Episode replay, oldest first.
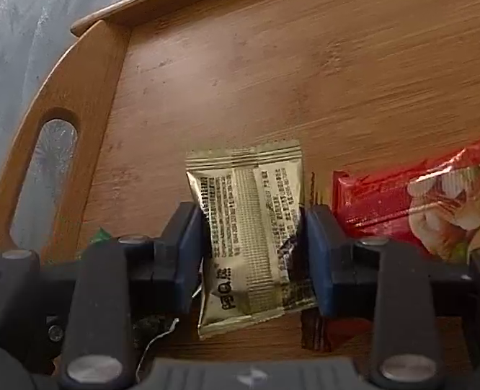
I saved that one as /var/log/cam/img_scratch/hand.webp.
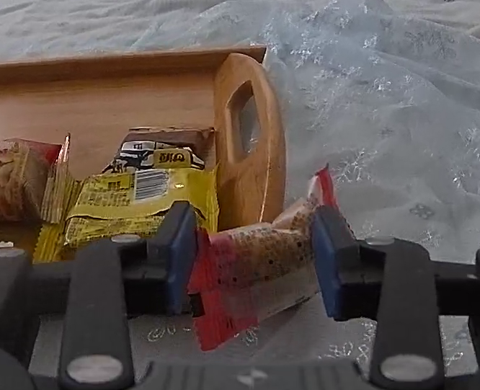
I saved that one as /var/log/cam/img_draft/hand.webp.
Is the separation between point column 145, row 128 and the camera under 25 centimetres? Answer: No
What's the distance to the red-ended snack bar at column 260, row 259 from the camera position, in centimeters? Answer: Approx. 15.0 centimetres
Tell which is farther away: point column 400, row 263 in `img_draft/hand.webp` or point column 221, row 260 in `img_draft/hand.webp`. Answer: Point column 221, row 260 in `img_draft/hand.webp`
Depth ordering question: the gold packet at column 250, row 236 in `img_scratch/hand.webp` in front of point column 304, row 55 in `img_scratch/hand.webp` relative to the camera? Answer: Yes
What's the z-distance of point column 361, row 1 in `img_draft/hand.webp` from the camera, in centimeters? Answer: Approx. 45.2 centimetres
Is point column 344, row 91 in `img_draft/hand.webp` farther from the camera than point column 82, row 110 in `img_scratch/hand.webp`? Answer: Yes
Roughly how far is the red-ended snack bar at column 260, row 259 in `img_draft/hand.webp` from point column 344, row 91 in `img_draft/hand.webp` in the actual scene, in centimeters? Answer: Approx. 25.2 centimetres
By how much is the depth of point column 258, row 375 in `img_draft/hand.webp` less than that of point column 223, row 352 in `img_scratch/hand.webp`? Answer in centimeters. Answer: 12.8 centimetres
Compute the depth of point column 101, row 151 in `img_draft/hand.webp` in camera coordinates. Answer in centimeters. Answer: Approx. 32.5 centimetres
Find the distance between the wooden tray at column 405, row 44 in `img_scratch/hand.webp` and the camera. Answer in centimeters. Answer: Approx. 21.3 centimetres
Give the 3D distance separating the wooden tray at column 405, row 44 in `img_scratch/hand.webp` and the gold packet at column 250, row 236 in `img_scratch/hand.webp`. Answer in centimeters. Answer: Approx. 12.3 centimetres
